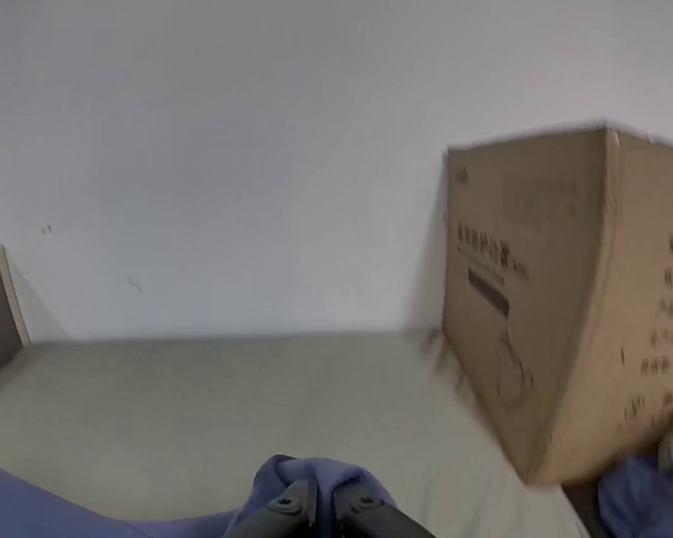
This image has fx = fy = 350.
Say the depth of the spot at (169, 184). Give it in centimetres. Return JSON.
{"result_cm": 91.0}

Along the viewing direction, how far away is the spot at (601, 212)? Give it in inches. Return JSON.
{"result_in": 12.5}

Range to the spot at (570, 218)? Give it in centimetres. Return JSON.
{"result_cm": 37.6}

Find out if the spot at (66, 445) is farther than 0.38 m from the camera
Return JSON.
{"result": true}

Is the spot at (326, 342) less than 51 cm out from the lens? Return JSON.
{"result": false}

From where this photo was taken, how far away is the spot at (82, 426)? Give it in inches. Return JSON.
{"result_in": 22.1}

